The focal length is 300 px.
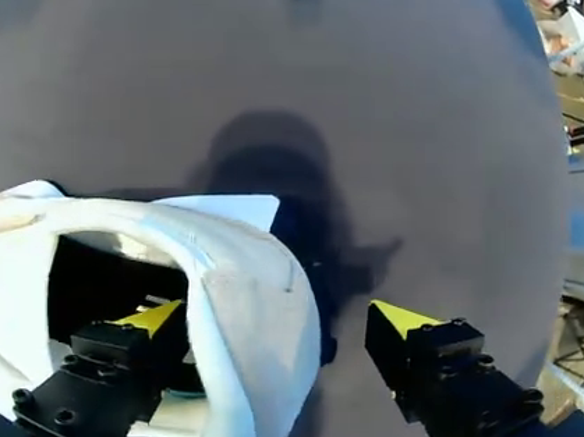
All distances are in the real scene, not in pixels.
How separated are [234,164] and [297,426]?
181 millimetres

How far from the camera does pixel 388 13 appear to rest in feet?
0.539

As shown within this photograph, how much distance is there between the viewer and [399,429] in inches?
7.06

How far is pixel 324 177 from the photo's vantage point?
0.164 meters

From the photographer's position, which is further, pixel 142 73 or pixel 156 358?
pixel 142 73

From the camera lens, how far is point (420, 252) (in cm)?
17.2

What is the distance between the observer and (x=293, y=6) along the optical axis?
0.518 ft

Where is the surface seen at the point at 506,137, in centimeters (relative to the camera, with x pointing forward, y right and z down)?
(17.7, 16.7, -5.8)

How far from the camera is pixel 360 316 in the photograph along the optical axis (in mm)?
170

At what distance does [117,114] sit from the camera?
15.0 centimetres

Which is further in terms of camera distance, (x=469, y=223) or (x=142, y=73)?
(x=469, y=223)

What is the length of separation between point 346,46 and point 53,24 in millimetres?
234

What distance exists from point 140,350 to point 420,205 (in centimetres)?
16.5

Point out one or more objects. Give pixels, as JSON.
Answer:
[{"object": "white sneaker", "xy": [116, 272]}]

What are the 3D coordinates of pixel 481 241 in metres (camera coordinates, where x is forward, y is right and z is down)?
(0.177, 0.134, 0.019)

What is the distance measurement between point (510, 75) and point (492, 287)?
0.571 ft

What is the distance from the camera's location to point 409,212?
17.0 cm
